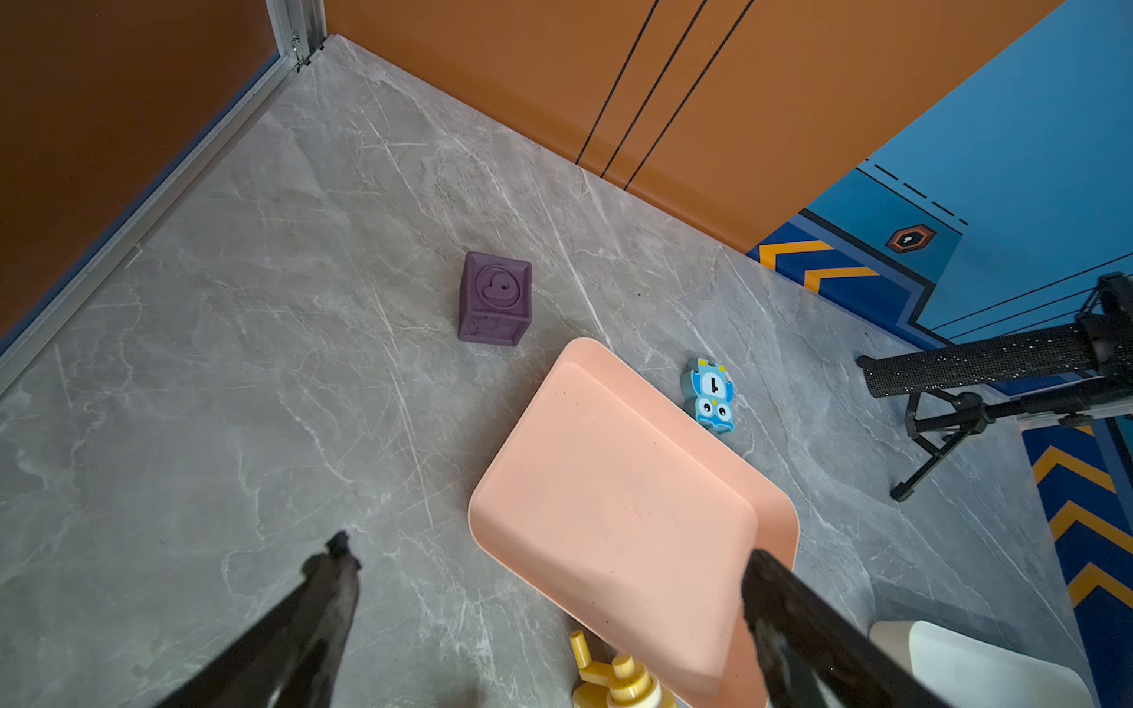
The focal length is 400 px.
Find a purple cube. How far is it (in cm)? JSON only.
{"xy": [497, 278], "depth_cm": 33.0}
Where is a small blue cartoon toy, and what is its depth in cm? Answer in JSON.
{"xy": [706, 382], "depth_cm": 41.5}
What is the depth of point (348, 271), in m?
0.341
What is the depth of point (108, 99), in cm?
29.4
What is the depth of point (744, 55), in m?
0.377
